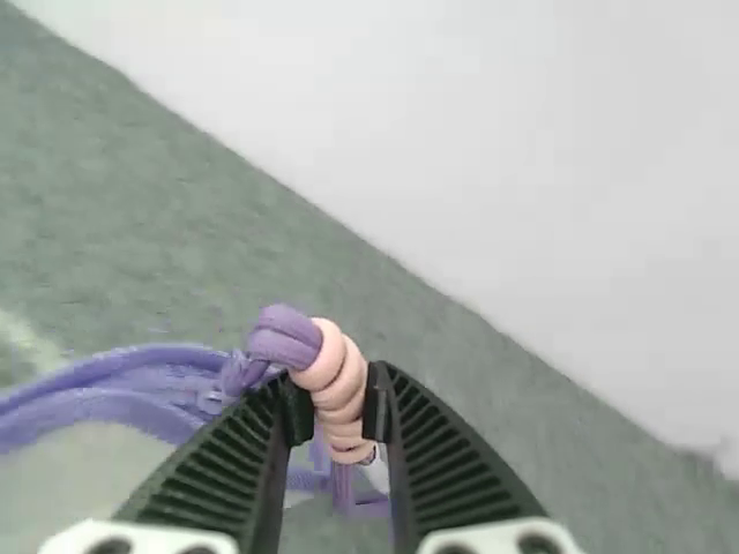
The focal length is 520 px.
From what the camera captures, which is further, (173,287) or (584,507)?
(584,507)

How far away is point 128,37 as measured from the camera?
47.3cm

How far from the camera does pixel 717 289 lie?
0.449 meters

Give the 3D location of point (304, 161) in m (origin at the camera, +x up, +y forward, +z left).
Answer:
(0.112, 0.499, 0.074)

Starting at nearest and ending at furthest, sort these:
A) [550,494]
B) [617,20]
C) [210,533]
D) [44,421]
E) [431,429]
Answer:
[210,533] < [431,429] < [44,421] < [617,20] < [550,494]

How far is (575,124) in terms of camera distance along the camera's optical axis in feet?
1.320

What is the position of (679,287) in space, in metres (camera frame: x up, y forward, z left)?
(-0.009, 0.458, -0.261)

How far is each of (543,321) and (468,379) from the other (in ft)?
0.344

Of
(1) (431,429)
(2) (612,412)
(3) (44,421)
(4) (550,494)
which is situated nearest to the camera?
(1) (431,429)

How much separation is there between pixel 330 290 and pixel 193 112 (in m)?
0.220

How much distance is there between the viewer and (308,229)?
0.500m

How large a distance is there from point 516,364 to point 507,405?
0.175 feet

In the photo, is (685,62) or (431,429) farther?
(685,62)

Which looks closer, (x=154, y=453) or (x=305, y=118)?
(x=154, y=453)

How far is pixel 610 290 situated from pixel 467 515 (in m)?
0.446

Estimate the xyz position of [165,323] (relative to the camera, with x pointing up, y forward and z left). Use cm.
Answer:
(-3.3, 37.8, 15.7)

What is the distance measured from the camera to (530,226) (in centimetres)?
46.7

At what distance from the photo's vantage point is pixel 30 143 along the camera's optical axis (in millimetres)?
412

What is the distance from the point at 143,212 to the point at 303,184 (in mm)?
152

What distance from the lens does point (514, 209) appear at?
1.513ft

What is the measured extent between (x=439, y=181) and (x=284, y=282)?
16.4 cm

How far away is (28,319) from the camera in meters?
0.337

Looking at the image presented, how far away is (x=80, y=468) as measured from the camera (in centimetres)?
30.3
